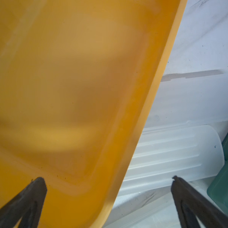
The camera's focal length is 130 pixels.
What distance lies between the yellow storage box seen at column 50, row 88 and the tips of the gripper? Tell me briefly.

That's about 17.4 cm.

